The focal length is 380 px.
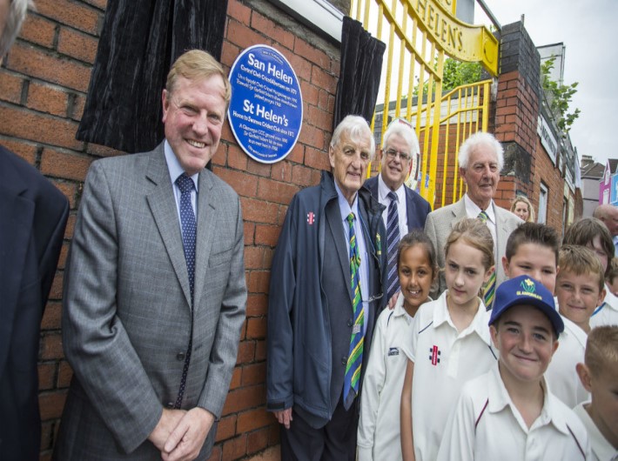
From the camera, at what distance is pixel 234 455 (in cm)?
210

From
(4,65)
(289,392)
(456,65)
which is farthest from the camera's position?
(456,65)

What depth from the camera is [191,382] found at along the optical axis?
138 cm

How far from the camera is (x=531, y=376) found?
4.50 ft

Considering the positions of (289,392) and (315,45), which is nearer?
(289,392)

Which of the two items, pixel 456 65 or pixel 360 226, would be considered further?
pixel 456 65

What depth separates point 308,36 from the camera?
2.47m

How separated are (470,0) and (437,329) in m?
4.13

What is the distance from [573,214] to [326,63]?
1361cm

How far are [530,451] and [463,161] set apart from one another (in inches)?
78.9

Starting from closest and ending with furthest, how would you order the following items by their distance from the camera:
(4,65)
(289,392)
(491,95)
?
(4,65) → (289,392) → (491,95)

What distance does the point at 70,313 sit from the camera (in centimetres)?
117

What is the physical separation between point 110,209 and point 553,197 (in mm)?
9068

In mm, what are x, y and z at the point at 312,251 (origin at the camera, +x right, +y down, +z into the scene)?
(21, 114, 2039)

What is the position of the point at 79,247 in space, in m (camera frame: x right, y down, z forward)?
(-0.73, 0.05, 1.23)

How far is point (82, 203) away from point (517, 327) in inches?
63.9

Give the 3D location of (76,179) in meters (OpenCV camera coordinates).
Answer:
(-0.93, -0.20, 1.54)

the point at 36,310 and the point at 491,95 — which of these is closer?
the point at 36,310

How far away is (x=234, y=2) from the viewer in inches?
80.1

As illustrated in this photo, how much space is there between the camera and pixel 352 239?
2184mm

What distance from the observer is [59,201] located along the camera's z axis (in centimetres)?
120

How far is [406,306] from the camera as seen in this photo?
211cm

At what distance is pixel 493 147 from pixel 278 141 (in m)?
1.54
